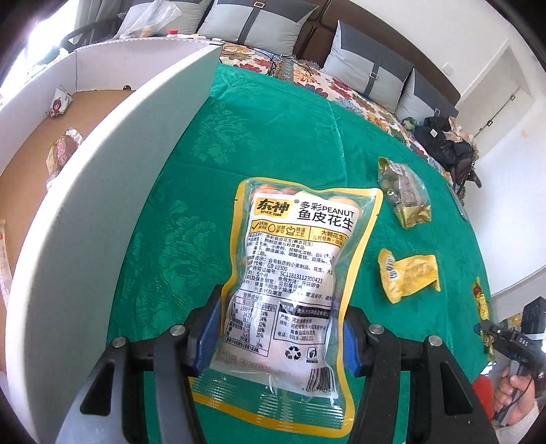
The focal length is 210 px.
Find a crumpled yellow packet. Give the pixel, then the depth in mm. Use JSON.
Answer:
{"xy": [407, 277], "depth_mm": 232}

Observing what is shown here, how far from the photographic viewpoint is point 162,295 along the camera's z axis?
14.5cm

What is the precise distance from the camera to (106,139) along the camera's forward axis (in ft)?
0.26

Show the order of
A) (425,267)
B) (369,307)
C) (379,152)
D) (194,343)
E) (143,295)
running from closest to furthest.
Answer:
(194,343) < (143,295) < (369,307) < (425,267) < (379,152)

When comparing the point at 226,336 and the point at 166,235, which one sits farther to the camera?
the point at 166,235

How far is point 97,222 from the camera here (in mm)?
91

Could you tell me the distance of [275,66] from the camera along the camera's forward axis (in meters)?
0.68

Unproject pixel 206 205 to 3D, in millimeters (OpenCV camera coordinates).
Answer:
(-68, -28, 197)

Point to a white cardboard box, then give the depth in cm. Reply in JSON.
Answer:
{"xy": [113, 164], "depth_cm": 9.5}

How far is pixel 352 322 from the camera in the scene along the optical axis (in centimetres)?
8.0

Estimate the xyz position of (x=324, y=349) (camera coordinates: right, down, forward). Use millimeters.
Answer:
(22, 53, 84)

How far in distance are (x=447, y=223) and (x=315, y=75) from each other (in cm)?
91.3

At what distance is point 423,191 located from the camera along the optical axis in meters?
0.29

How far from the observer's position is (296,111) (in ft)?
1.18

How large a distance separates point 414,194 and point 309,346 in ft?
1.03

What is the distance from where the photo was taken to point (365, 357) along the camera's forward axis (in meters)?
0.06

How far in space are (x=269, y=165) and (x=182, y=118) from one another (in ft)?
0.41

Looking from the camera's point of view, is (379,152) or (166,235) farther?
(379,152)

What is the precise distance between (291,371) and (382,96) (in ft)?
4.75
